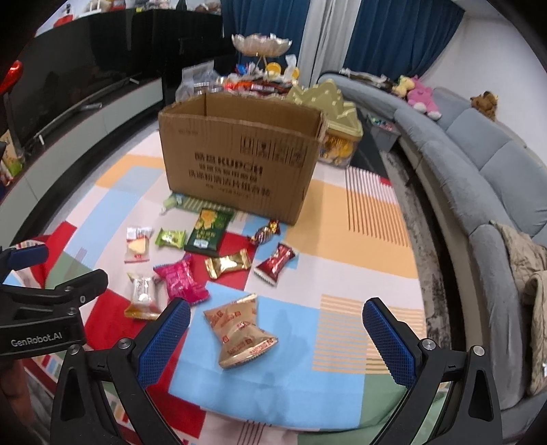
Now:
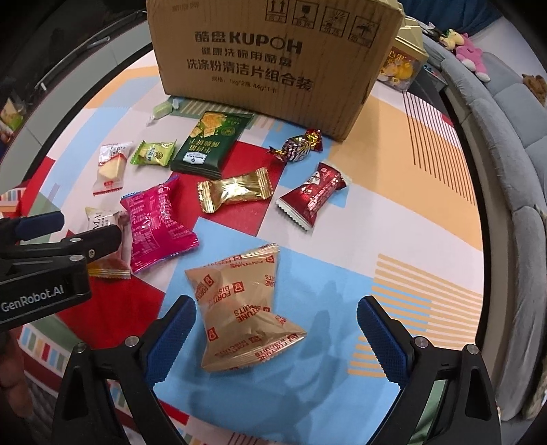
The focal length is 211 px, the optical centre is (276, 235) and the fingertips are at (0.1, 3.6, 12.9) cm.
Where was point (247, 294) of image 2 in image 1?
[242, 317]
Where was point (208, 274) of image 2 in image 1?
[218, 310]
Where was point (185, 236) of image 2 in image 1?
[202, 291]
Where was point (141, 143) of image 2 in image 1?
[160, 230]
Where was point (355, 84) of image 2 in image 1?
[296, 190]
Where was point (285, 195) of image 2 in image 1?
[258, 265]
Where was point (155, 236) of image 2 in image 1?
[185, 291]
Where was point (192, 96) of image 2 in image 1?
[190, 194]
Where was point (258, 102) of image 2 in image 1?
[237, 202]
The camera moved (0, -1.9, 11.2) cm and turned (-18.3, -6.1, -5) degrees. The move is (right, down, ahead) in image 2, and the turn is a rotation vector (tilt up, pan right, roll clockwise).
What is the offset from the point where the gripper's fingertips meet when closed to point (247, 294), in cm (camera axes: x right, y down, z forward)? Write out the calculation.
Match in image 1: (242, 317)
Lens distortion: too large to triangulate
Depth by eye ≈ 11.1 cm
Right of the camera = (x − centre x) × depth / focal length = (247 − 276) × 11.1 / 211 = -1.5 cm
Down from the camera = (y − centre y) × depth / focal length = (294 − 235) × 11.1 / 211 = 3.1 cm
Offset = (right, down, depth) − fingertips = (-1.5, 3.1, 11.1) − (0.1, 3.6, 12.9) = (-1.6, -0.5, -1.8) cm
Would the fingertips close on that exact spot? yes
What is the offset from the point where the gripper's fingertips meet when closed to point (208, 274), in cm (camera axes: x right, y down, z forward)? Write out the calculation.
Match in image 1: (218, 310)
Lens distortion: too large to triangulate
Depth by eye ≈ 12.6 cm
Right of the camera ≈ -4.3 cm
Down from the camera ≈ 2.4 cm
Offset = (right, down, depth) − fingertips = (-4.3, 2.4, 12.6) − (0.1, 3.6, 12.9) = (-4.4, -1.2, -0.3) cm
Would the fingertips close on that exact spot? maybe
